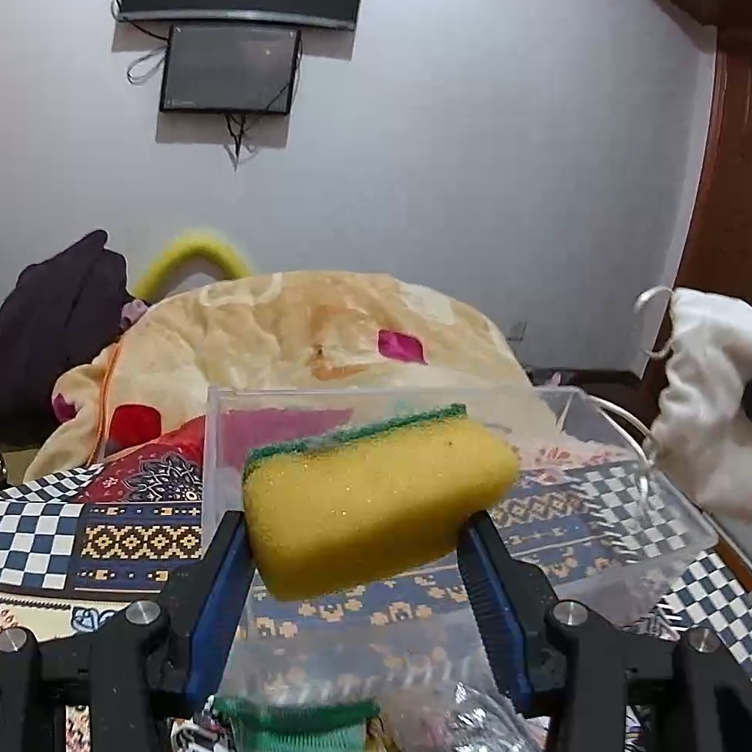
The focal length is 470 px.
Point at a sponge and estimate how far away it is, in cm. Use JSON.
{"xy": [347, 508], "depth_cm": 9.9}
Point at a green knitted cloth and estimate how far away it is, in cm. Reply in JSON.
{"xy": [291, 750], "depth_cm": 12.4}
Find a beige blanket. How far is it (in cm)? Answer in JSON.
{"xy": [296, 328], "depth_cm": 77.1}
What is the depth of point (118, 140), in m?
1.157
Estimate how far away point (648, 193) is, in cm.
171.9
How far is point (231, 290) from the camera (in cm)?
80.2
